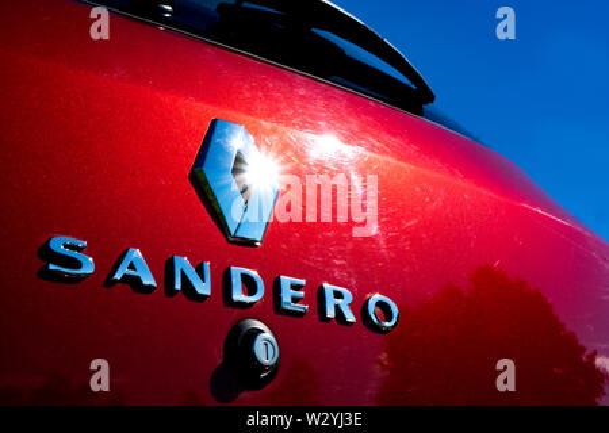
> For this image, is the camera closer to the surface at (309, 179) or not, when compared with the surface at (3, 370)? Write 1 for yes and 0 for no.
0
> What's the depth to the chrome badge at (236, 181)? Use a full sentence.
The chrome badge at (236, 181) is at a depth of 0.57 meters.
> The surface at (222, 351) — depth? Use a full sentence.
The depth of the surface at (222, 351) is 0.55 meters.
> Depth reading at the surface at (96, 107)? Use a full sentence.
The distance between the lens and the surface at (96, 107) is 0.55 meters.
> In three-dimensional space, how far apart are the chrome badge at (236, 181) and the surface at (3, 370)? Use a full sentence.
The actual distance between the chrome badge at (236, 181) and the surface at (3, 370) is close to 0.21 meters.
